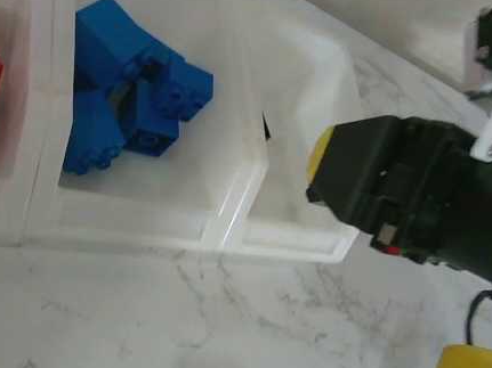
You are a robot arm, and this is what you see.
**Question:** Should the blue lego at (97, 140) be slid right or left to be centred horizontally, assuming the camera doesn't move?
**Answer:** right

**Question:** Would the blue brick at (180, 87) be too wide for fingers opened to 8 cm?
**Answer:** no

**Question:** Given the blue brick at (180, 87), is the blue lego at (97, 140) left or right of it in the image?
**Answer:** left

